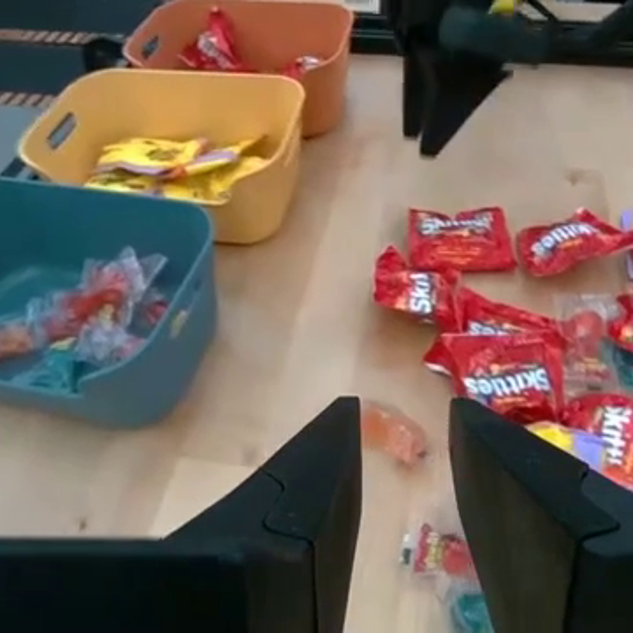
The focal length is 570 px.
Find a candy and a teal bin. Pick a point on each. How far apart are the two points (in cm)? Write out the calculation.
Candy: at (461, 243), depth ≈ 44.3 cm
Teal bin: at (0, 243), depth ≈ 41.9 cm
Gap across the image ≈ 34.5 cm
Depth gap = 44.3 - 41.9 = 2.4 cm
Total distance = sqrt(gap across the image^2 + depth gap^2) = sqrt(34.5^2 + 2.4^2) = 34.6 cm
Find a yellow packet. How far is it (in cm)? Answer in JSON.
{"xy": [150, 157], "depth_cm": 48.3}
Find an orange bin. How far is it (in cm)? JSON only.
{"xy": [282, 29], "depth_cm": 60.2}
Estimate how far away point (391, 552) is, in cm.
30.4
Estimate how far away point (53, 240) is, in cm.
42.1
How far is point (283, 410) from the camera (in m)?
0.363
